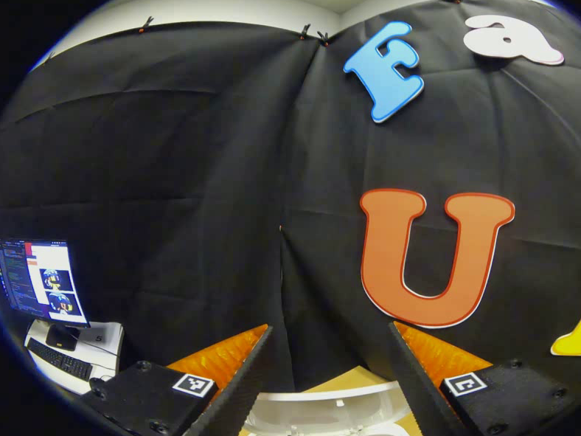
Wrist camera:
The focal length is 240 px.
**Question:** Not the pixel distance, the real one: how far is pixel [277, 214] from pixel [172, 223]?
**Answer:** Just about 314mm.

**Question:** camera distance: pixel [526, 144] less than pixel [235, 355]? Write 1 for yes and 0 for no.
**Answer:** 0

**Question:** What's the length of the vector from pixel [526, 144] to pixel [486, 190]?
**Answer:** The distance is about 117mm.

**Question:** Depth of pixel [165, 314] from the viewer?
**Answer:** Pixel [165, 314] sits about 642mm away.

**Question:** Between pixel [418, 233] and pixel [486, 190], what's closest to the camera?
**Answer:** Pixel [486, 190] sits closer.

